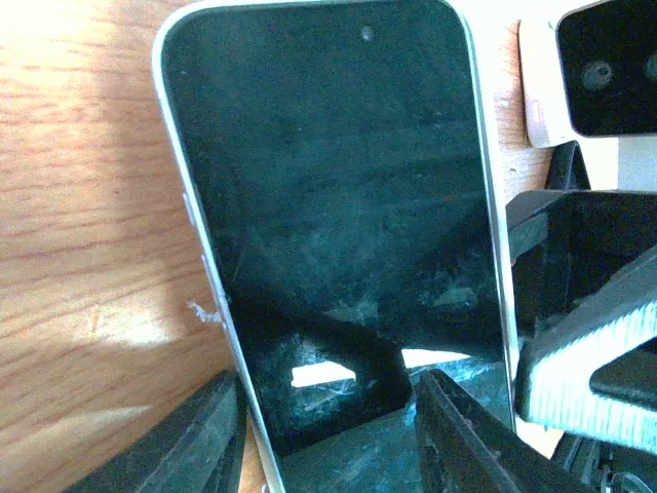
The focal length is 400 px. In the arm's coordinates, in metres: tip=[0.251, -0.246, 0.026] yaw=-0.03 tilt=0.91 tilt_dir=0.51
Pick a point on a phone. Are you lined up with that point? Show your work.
Phone: pixel (332, 133)
Where the gripper would land if lowered straight down: (330, 394)
Error right in the picture ~ -0.008 m
Error up in the picture ~ 0.059 m
Picture right, in the arm's axes = (cos(yaw), sin(yaw)) = (cos(-0.03), sin(-0.03)) = (1.000, -0.030)
Picture up, in the arm's axes = (-sin(yaw), cos(yaw)) = (0.030, 1.000)
Move = error right * picture right + error up * picture up = -0.008 * (1.000, -0.030) + 0.059 * (0.030, 1.000) = (-0.006, 0.059) m
New position = tip + move = (0.251, -0.246) + (-0.006, 0.059) = (0.245, -0.187) m
Length of the move = sqrt((-0.006)**2 + 0.059**2) = 0.059 m
Lined up (within 0.02 m)? 0.059 >= 0.02, so no
